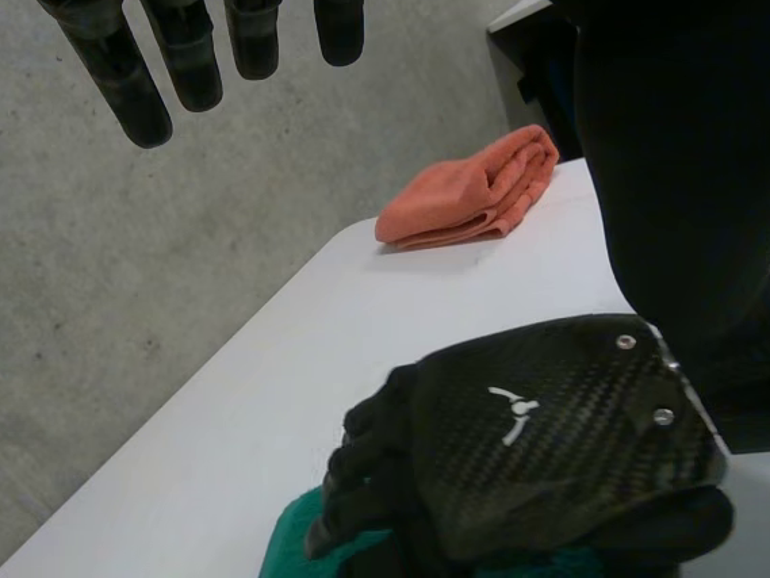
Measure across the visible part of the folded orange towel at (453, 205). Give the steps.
True size ≈ 25.8 cm
Edge pixels: (376, 238), (555, 164)
Size in pixels = √((555 - 376)² + (238 - 164)²) = 194 px
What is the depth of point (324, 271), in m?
0.86
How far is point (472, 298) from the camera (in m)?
0.55
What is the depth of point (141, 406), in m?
0.70
